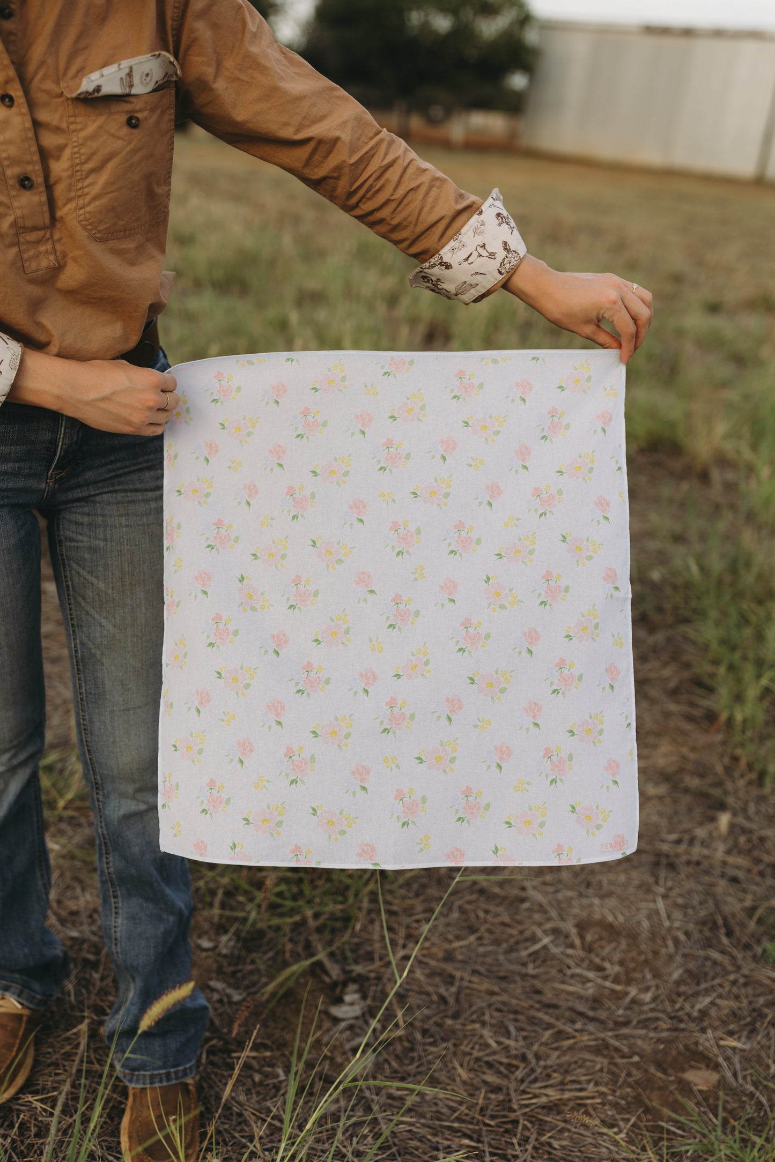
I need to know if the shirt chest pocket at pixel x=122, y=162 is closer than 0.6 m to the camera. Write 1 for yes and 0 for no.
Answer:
0
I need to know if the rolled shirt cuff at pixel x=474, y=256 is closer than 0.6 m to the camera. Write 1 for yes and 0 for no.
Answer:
0
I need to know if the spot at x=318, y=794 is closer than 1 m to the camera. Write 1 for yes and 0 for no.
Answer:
0
